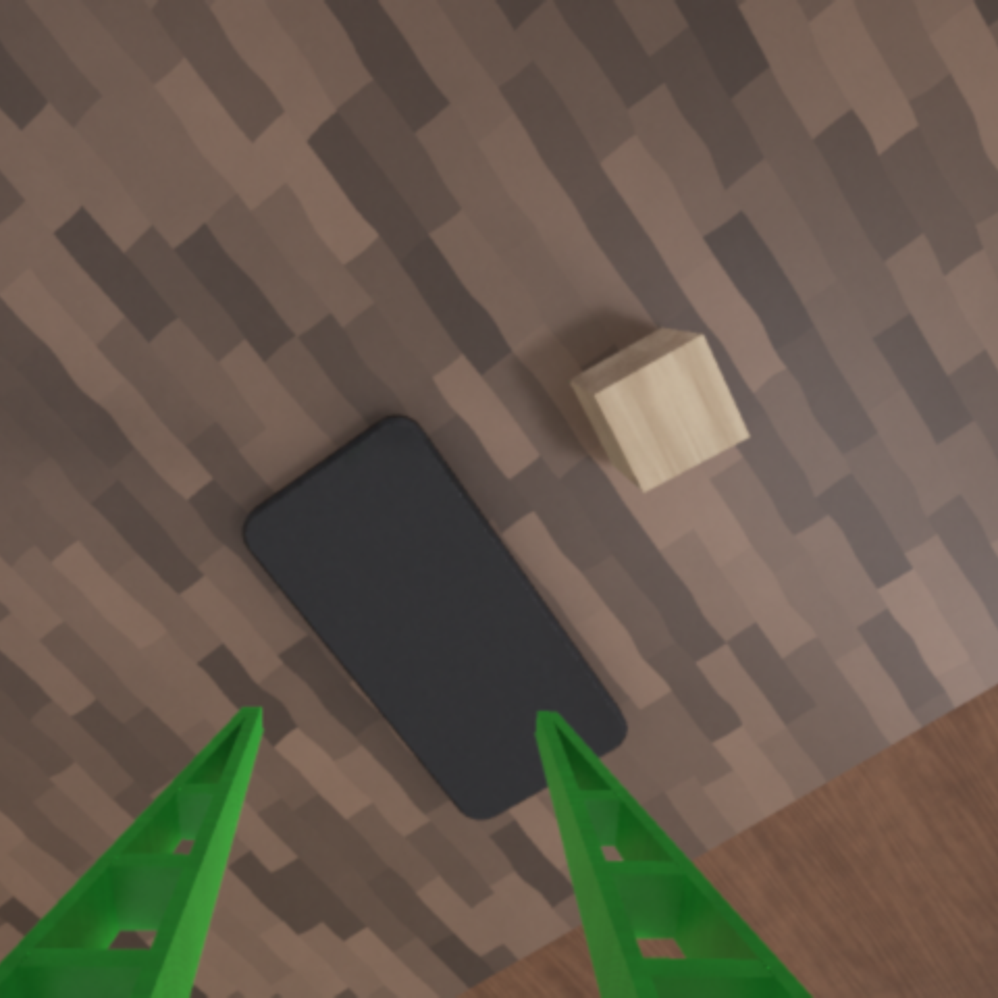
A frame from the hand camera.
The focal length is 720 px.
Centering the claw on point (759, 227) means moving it 11 centimetres right and 9 centimetres up.
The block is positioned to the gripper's right.
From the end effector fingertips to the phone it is 11 centimetres.
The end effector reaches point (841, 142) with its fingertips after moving 12 centimetres right, 11 centimetres up and 12 centimetres forward.
